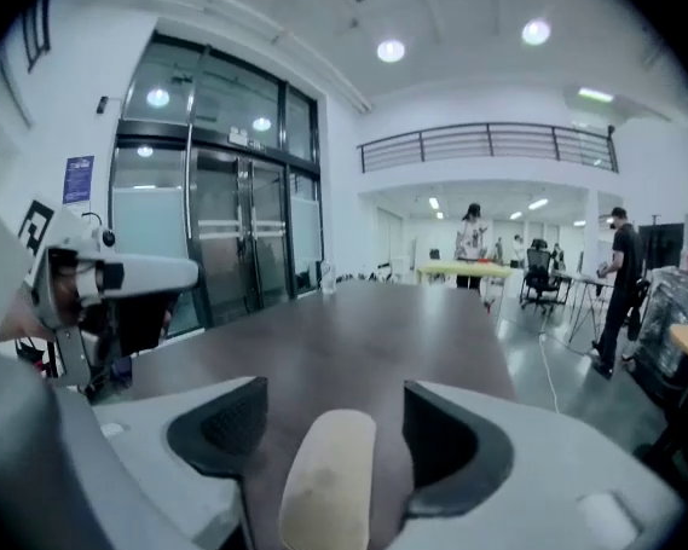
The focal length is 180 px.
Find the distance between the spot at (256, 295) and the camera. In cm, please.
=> 269.8 centimeters.
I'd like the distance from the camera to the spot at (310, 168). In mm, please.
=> 3312 millimeters.
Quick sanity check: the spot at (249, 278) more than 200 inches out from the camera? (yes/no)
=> No.
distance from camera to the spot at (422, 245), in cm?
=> 776.4 centimeters.
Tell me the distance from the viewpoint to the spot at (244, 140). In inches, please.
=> 85.0 inches.
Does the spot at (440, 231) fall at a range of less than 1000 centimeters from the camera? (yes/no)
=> Yes.
